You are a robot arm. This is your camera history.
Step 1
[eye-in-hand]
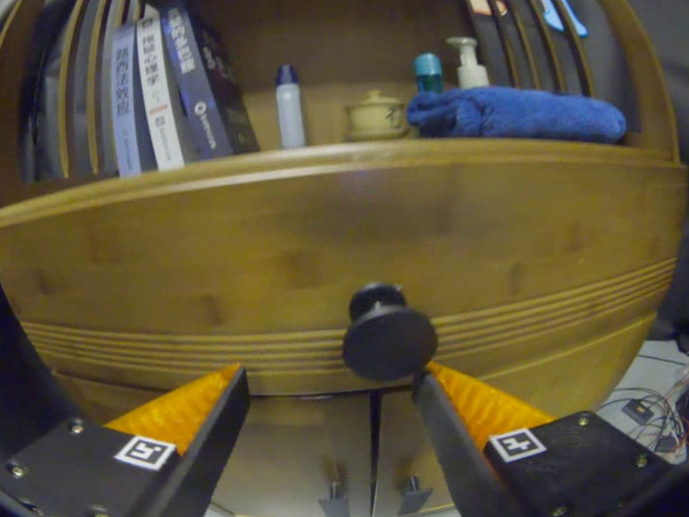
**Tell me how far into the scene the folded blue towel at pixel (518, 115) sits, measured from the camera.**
19.0cm or so.

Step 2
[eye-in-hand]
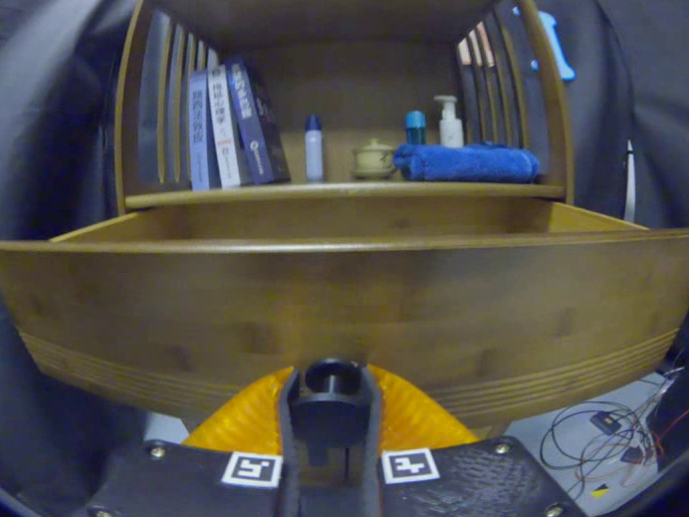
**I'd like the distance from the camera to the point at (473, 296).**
Roughly 13.5cm from the viewpoint.

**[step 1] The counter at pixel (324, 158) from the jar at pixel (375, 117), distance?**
26.6cm

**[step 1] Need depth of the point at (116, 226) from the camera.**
About 13.0cm from the camera.

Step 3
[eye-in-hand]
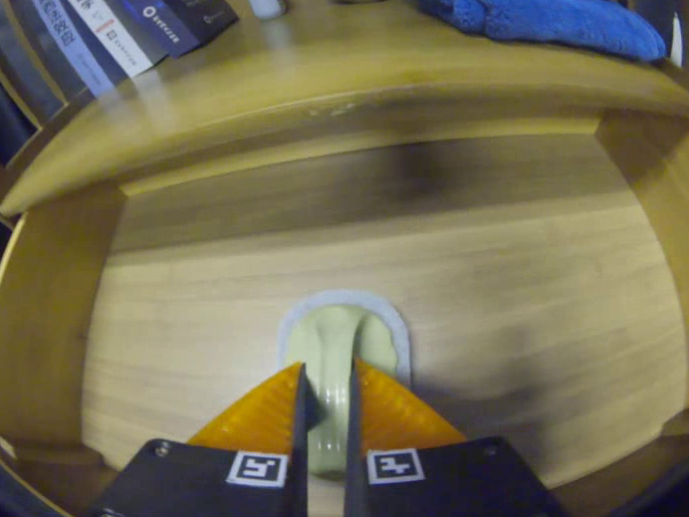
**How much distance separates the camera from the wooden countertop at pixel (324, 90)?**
Looks like 12.8cm.

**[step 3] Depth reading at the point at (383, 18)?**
Close to 19.0cm.

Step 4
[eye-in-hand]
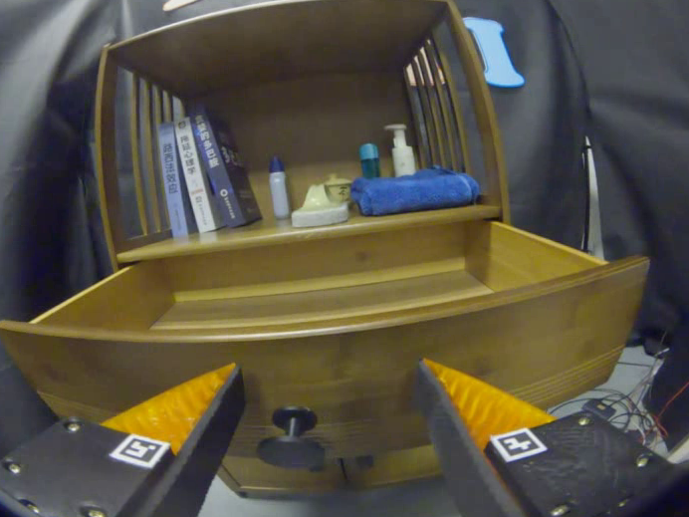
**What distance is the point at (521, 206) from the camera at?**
It's about 85.1cm away.

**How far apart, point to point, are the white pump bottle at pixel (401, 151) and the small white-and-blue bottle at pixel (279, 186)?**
About 26.2cm apart.

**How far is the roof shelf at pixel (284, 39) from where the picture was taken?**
45.0cm, roughly.

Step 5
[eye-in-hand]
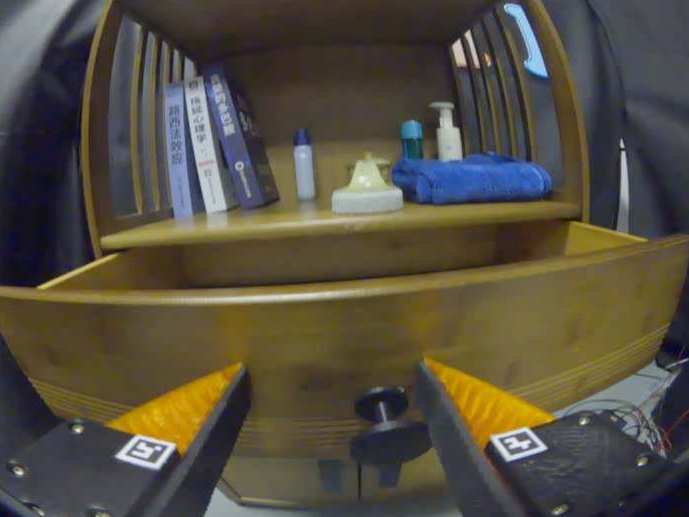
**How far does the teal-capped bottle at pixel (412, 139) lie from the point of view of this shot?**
51.1cm from the camera.

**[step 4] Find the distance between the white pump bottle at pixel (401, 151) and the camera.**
Roughly 62.7cm from the viewpoint.

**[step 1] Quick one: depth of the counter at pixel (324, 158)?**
13.7cm, roughly.

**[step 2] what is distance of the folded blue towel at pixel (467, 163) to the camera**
Roughly 36.5cm.

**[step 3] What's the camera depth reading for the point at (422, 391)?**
Maybe 17.3cm.

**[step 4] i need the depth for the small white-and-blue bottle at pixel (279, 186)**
I'd say 62.3cm.

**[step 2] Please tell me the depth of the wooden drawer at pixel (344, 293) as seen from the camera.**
13.5cm, roughly.

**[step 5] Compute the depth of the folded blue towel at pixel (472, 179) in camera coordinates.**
Somewhere near 33.4cm.

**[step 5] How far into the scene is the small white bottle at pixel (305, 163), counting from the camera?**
Somewhere near 51.6cm.

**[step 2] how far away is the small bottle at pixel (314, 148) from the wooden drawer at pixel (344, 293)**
Just about 48.9cm.

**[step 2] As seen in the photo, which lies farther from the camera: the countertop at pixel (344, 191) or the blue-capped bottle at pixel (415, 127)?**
The blue-capped bottle, I'd say.

